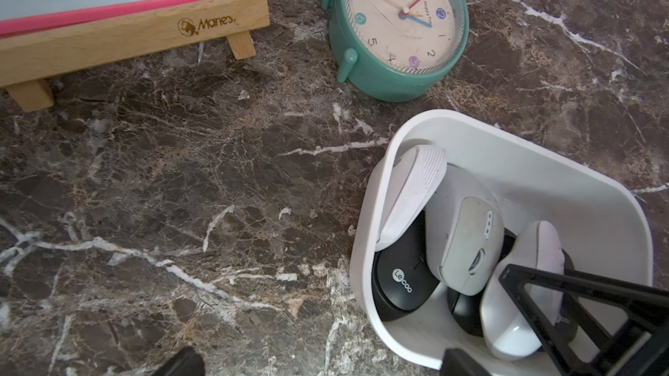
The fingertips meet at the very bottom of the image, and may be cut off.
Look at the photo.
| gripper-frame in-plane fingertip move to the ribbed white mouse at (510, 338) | 5.5 inches to the right, 2.8 inches down |
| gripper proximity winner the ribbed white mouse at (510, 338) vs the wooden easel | ribbed white mouse |
